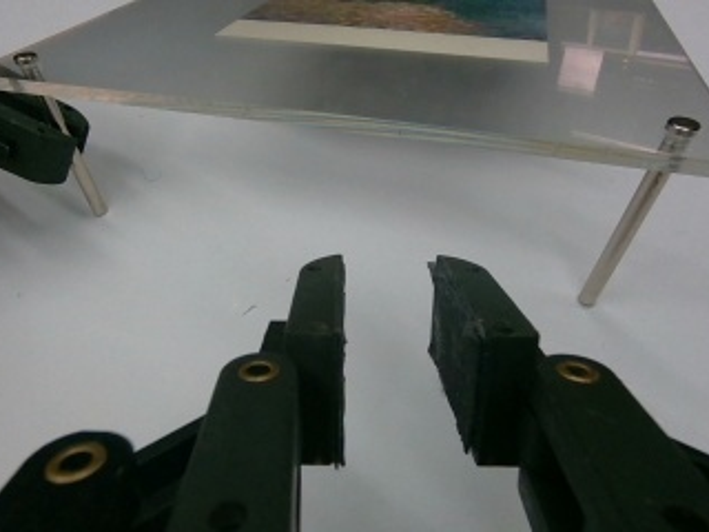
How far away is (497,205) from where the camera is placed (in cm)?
20.8

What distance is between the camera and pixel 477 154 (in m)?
0.23

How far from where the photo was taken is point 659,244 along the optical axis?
0.19 metres

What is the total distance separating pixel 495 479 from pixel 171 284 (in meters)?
0.14

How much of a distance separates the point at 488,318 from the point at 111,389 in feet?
0.47

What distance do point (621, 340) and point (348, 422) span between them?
9.8 centimetres

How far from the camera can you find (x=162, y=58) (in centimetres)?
17.8

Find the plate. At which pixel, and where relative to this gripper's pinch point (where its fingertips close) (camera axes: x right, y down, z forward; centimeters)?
[433, 100], offset (1.7, -5.6, 3.4)

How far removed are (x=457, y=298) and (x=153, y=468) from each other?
0.175 ft

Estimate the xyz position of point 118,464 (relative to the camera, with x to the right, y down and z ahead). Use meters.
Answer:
(-0.028, 0.024, 0.057)

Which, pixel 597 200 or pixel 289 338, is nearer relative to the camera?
pixel 289 338

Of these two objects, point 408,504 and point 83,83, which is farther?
point 83,83

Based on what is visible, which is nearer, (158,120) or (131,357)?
(131,357)

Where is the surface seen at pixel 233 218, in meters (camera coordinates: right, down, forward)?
(-0.053, -0.021, 0.212)

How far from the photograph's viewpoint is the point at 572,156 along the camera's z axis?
0.419 feet

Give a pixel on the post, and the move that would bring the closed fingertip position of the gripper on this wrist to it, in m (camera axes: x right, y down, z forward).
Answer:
(630, 222), offset (0.078, -0.020, 0.036)

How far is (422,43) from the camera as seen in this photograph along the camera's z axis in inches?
7.19

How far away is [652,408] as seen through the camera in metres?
0.15

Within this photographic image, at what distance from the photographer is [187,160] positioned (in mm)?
238
